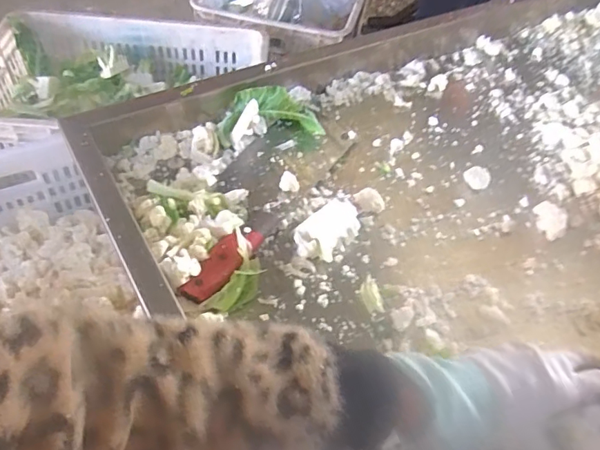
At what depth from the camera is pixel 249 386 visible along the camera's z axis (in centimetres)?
28.5

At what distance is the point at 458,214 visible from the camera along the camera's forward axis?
56.7 centimetres

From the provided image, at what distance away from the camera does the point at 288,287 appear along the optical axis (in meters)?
0.49

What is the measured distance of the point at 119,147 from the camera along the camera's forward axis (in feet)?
1.88

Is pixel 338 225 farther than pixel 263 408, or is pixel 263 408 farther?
pixel 338 225

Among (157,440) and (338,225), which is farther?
(338,225)

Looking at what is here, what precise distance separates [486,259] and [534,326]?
0.259 ft

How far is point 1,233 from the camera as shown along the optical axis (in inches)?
31.24

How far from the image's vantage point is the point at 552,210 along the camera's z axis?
1.853 ft

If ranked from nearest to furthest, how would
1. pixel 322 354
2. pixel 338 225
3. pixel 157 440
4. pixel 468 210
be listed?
pixel 157 440, pixel 322 354, pixel 338 225, pixel 468 210

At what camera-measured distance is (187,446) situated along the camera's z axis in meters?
0.26

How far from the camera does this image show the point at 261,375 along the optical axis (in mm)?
292

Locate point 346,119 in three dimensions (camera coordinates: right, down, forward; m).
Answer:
(0.060, -0.136, 0.655)

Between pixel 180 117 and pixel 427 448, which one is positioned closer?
pixel 427 448

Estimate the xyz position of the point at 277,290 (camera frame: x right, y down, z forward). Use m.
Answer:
(-0.021, 0.062, 0.483)

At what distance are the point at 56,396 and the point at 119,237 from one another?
9.50 inches

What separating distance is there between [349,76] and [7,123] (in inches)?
21.88

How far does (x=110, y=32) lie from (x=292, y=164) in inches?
26.40

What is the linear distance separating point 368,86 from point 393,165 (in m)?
0.15

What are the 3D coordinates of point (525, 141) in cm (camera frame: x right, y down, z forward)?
(28.2, -10.4, 65.3)

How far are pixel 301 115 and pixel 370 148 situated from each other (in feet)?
0.30

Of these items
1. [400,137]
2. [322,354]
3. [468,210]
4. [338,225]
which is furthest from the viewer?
[400,137]

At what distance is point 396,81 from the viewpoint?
703 mm
